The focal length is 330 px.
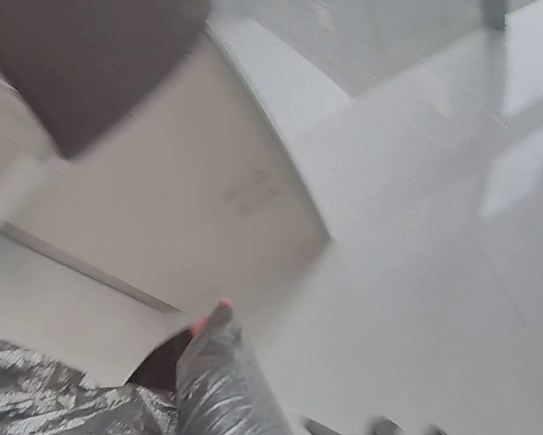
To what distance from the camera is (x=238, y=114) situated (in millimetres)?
755

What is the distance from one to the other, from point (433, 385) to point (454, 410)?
9.4 cm

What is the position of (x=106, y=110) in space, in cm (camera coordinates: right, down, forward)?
(-13.4, -9.7, 25.5)

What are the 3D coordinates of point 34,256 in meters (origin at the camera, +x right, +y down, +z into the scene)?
(-0.725, 0.100, 0.836)

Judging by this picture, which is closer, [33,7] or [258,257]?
[33,7]

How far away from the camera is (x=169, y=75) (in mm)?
267

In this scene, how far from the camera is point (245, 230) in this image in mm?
1062

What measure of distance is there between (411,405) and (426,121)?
1036mm

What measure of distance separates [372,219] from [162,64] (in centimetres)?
106.4

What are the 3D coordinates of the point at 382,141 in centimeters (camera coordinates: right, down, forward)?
(45.2, -30.9, 136.4)

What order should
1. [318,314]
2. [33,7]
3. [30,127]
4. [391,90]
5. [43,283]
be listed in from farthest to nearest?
1. [391,90]
2. [318,314]
3. [43,283]
4. [30,127]
5. [33,7]

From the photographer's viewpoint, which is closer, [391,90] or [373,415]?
[373,415]

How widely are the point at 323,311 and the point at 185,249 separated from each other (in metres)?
0.507

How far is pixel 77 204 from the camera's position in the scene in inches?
29.67

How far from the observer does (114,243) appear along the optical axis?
900 mm

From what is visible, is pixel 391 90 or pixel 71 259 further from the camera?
pixel 391 90

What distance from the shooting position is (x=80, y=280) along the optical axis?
983 mm

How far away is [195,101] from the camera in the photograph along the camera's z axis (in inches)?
27.22

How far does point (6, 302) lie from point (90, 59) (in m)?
0.770

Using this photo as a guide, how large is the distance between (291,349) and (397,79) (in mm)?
1260

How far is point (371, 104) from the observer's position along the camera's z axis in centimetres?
148.4

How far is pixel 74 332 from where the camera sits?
2.722 feet

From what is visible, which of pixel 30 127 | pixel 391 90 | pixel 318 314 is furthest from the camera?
pixel 391 90
